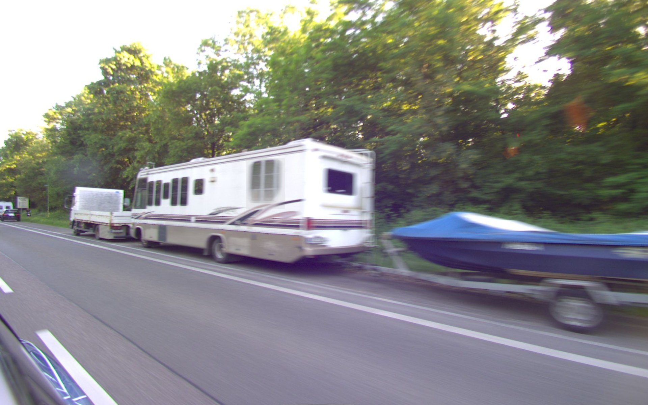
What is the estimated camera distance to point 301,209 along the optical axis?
757 centimetres

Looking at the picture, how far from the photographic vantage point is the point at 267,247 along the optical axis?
8.24 metres

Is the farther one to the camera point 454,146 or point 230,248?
point 454,146

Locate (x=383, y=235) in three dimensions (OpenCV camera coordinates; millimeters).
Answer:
(1444, 731, 7525)

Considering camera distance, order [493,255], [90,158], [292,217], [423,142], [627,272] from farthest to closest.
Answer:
[90,158] → [423,142] → [292,217] → [493,255] → [627,272]

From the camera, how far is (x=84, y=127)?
33787mm

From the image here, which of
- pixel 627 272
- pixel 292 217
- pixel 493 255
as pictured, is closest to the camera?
pixel 627 272

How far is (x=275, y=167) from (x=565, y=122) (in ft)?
42.8

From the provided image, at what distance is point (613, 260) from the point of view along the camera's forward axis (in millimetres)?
4289

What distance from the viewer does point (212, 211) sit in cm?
999

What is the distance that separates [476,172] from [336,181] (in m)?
10.0

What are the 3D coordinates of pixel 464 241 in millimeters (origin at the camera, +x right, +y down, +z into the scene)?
(2394, 643, 5539)

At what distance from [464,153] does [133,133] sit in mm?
34126

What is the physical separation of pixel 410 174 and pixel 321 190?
8.47m

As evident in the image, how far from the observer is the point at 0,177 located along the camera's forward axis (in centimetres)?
7758

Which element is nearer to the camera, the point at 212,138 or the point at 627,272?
the point at 627,272

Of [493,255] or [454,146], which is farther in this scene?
[454,146]

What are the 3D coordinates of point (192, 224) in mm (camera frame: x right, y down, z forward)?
(-3992, 727, 10656)

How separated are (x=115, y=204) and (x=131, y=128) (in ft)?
62.0

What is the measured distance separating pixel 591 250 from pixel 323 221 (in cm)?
479

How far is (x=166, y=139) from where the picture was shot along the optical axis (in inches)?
1076

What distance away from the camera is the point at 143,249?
13.4 m

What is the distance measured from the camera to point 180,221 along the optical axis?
449 inches
